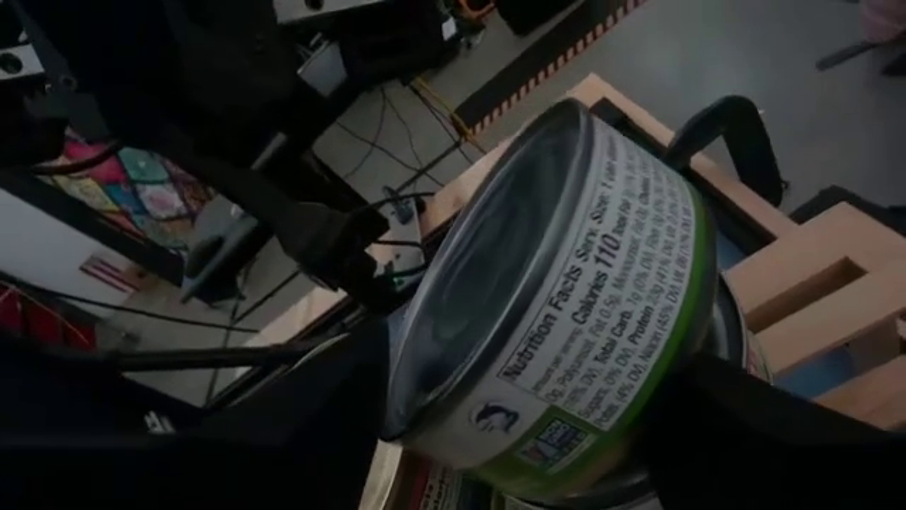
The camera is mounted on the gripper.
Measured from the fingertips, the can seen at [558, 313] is 3.5 centimeters away.
